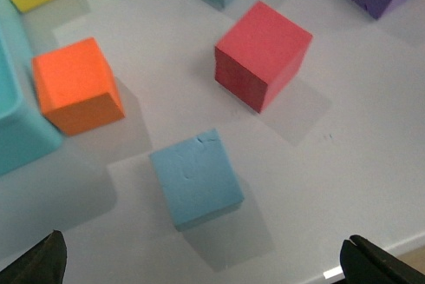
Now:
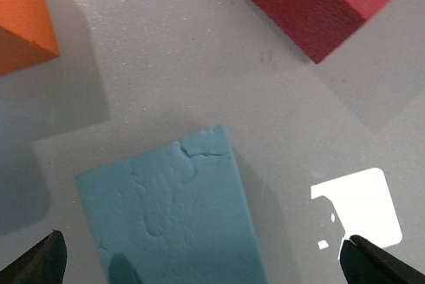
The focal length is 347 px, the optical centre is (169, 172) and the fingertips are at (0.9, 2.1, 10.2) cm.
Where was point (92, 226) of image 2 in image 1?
[158, 177]
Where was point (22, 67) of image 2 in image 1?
[105, 123]
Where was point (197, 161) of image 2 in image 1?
[205, 143]
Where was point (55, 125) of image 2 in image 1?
[121, 155]
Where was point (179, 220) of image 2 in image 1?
[199, 170]
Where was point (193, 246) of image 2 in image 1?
[206, 181]
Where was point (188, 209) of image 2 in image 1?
[203, 164]
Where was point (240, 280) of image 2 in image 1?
[229, 193]
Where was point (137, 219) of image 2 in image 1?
[179, 171]
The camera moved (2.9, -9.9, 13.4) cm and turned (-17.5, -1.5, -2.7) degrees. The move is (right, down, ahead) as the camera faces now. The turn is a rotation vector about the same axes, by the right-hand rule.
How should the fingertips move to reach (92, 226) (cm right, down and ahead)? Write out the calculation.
In image 1: (158, 177)
Lens distortion: small
With the camera's turn undone = (158, 177) rotated by (17.5, 1.5, 2.7) degrees = (169, 68)
Parallax in y = 68 - 226 = -158 px
Pixels from centre = 68 - 172 = -104 px
Depth = (focal length × move down - pixels from centre × move ahead) / parallax = (347 × (-9.9) - (-104) × 13.4) / (-158) = (-3435.3 - (-1393.6)) / (-158) = -2041.7 / (-158) = 12.9 cm
Right of the camera = (x - centre x) × depth / focal length = (92 - 169) × 12.9 / 347 = -2.9 cm
Down from the camera = (y - centre y) × depth / focal length = (226 - 172) × 12.9 / 347 = 2.0 cm
From the fingertips = (right, down, depth) - fingertips = (-2.9, 2.0, 12.9) - (0.9, 2.1, 10.2) = (-3.8, -0.1, 2.7) cm
Is that point where the fingertips would close? no
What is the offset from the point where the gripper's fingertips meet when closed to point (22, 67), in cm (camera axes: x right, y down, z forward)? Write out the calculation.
In image 1: (105, 123)
Lens distortion: small
With the camera's turn undone = (105, 123) rotated by (17.5, 1.5, 2.7) degrees = (114, 4)
Parallax in x = 114 - 22 = 92 px
Pixels from centre = 114 - 169 = -55 px
Depth = (focal length × move right - pixels from centre × move ahead) / parallax = (347 × 2.9 - (-55) × 13.4) / 92 = (1006.3 - (-737)) / 92 = 1743.3 / 92 = 18.9 cm
Right of the camera = (x - centre x) × depth / focal length = (22 - 169) × 18.9 / 347 = -8.0 cm
Down from the camera = (y - centre y) × depth / focal length = (67 - 172) × 18.9 / 347 = -5.7 cm
From the fingertips = (right, down, depth) - fingertips = (-8.0, -5.7, 18.9) - (0.9, 2.1, 10.2) = (-8.9, -7.8, 8.7) cm
Is that point where the fingertips would close? no
